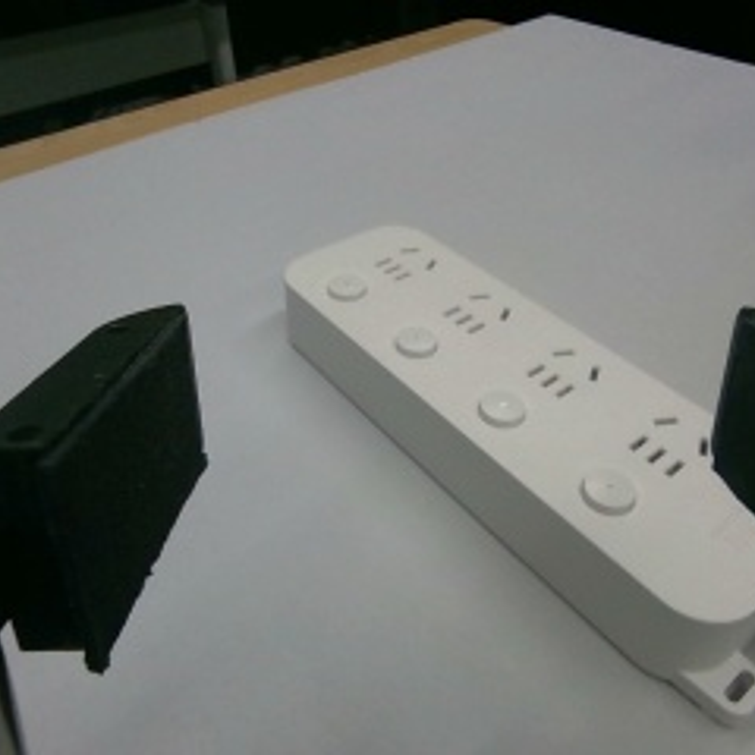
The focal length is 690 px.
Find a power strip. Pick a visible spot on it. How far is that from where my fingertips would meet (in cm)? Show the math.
Where the fingertips would meet: at (470, 390), depth ≈ 11.2 cm
Power strip: at (558, 441), depth ≈ 20.7 cm
Forward = object depth − fingertip depth = 20.7 − 11.2 = 9.5 cm
Right of the fingertips ≈ 3.5 cm
Down from the fingertips ≈ 1.7 cm
Straight-line distance = √(forward² + right² + down²) = √(9.5² + 3.5² + 1.7²) = 10.3 cm
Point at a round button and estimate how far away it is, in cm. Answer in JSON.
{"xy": [498, 404], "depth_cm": 21.6}
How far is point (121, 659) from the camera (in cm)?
18.6
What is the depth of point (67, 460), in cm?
7.0
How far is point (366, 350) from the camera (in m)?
0.24
